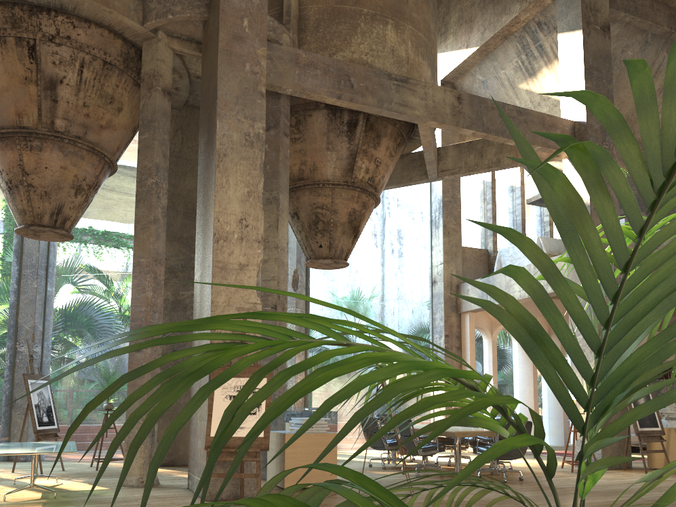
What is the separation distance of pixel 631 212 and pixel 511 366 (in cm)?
6326

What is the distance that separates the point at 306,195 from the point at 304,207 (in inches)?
8.1

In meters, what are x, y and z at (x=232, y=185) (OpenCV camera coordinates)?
(-1.30, -0.82, 7.47)

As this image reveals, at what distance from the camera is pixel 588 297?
0.49 m

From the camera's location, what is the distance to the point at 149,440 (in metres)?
7.76

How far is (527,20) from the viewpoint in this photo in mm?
13706

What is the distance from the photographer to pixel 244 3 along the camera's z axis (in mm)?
8096

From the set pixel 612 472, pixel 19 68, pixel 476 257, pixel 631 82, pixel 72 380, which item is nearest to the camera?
pixel 631 82

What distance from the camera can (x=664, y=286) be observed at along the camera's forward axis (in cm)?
49

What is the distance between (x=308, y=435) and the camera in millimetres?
7543

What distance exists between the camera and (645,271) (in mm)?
471

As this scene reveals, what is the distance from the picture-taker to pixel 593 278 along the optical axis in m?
0.48

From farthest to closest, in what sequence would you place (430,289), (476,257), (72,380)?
(430,289)
(72,380)
(476,257)

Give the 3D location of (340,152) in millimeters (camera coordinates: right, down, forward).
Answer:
(34, -1702, 10456)

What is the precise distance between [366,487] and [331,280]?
5562 cm

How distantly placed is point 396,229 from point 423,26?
47857 mm

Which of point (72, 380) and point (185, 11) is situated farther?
point (72, 380)

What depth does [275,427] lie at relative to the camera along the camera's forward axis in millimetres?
48512

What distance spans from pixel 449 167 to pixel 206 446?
8187mm

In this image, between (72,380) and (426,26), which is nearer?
(426,26)

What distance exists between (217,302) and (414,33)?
20.3 ft

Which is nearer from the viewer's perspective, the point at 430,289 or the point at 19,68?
the point at 19,68

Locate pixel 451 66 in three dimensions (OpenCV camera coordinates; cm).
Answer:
(285, -462, 1565)
